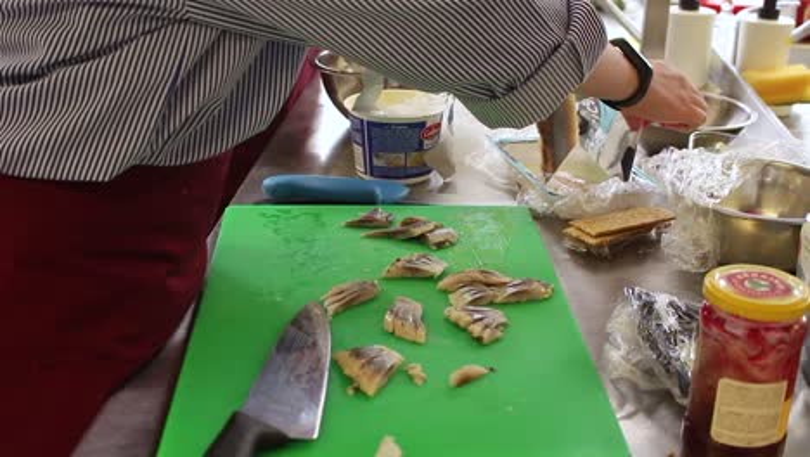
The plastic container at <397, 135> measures 11 cm across.
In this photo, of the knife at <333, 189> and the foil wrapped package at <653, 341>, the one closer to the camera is the foil wrapped package.
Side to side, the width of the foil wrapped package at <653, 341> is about 7 cm.
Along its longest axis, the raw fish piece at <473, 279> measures 6 cm.
